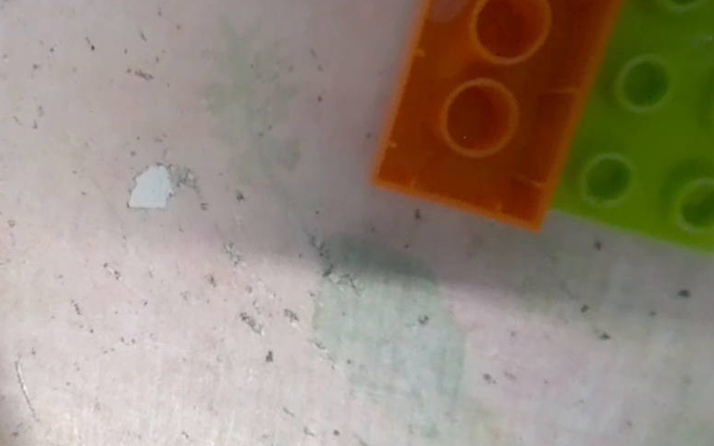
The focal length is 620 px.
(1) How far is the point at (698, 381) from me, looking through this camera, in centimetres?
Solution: Roughly 15.7 cm from the viewpoint.
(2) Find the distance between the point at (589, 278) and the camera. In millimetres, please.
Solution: About 152 mm from the camera.
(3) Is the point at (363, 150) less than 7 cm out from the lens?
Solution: no
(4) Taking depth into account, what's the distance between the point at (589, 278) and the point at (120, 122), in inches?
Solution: Approximately 4.4 in.
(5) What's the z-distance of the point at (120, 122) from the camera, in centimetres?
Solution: It's about 14.1 cm away.
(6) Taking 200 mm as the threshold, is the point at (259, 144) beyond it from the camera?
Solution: no
